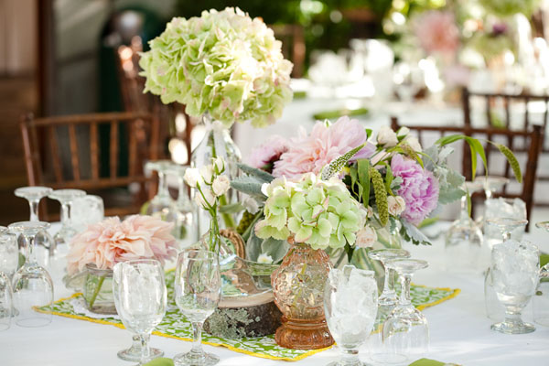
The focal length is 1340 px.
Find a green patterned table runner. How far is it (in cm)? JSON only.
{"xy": [240, 344], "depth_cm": 198.5}
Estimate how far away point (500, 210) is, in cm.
244.5
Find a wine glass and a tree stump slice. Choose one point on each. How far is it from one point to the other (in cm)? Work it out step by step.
Wine glass: pixel (31, 279), depth ≈ 207.0 cm
Tree stump slice: pixel (244, 317), depth ≈ 200.6 cm
Difference across the image ≈ 33.4 cm
Depth difference = 207.0 − 200.6 = 6.4 cm
Total distance = √(difference across the image² + depth difference²) = √(33.4² + 6.4²) = 34.0 cm
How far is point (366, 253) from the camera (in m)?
2.09
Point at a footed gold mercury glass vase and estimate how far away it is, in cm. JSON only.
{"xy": [302, 297], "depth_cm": 193.9}
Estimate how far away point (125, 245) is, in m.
2.07
